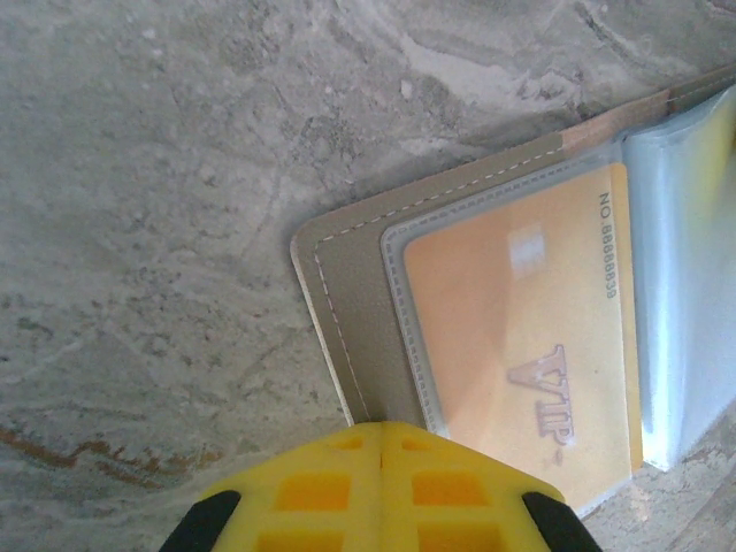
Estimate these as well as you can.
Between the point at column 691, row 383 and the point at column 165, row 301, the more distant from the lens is the point at column 691, row 383.
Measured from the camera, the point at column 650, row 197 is 101 mm away.
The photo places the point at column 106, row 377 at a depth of 69 mm.
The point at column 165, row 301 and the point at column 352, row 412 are 40 mm apart.
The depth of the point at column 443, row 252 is 86 mm.
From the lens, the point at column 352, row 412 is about 88 mm away.
